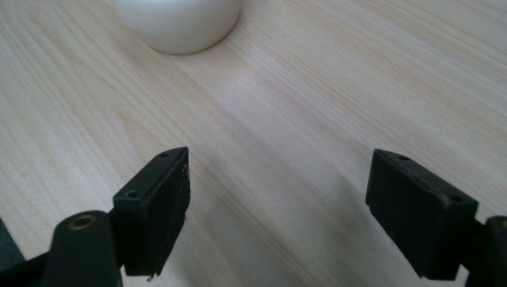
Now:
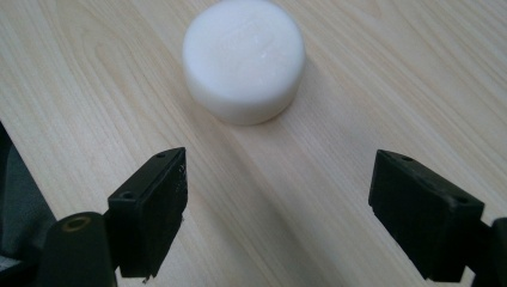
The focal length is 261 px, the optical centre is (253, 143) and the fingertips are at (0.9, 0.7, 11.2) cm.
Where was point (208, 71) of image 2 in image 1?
out of view
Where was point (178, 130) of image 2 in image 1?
[118, 71]
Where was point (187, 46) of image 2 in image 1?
out of view
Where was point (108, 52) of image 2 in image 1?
[43, 13]
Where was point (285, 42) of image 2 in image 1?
out of view
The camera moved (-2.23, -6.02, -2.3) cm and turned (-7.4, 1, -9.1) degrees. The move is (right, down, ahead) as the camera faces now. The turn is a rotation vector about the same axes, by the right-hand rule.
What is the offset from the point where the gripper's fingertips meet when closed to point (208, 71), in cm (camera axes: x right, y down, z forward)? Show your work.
Same point in image 1: out of view, so can't triangulate
Depth ~ 12.6 cm
Right of the camera = (x - centre x) * depth / focal length = (208 - 253) * 12.6 / 261 = -2.2 cm
Down from the camera = (y - centre y) * depth / focal length = (71 - 143) * 12.6 / 261 = -3.5 cm
Offset = (right, down, depth) - fingertips = (-2.2, -3.5, 12.6) - (0.9, 0.7, 11.2) = (-3.1, -4.2, 1.4) cm
Would the fingertips close on that exact spot? no
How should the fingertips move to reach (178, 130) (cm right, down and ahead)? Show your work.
Same point in image 1: (118, 71)
Lens distortion: small
Without the rotation = (118, 71) rotated by (7.4, -1, 9.1) degrees = (122, 10)
Shift in y = 10 - 130 = -120 px
Pixels from centre = 10 - 143 = -133 px
Depth = (focal length * move down - pixels from centre * move ahead) / shift = (261 * (-6.02) - (-133) * (-2.3)) / (-120) = (-1571.22 - 305.9) / (-120) = -1877.12 / (-120) = 15.6 cm
Right of the camera = (x - centre x) * depth / focal length = (178 - 253) * 15.6 / 261 = -4.5 cm
Down from the camera = (y - centre y) * depth / focal length = (130 - 143) * 15.6 / 261 = -0.8 cm
Offset = (right, down, depth) - fingertips = (-4.5, -0.8, 15.6) - (0.9, 0.7, 11.2) = (-5.4, -1.5, 4.4) cm
Would the fingertips close on that exact spot? no
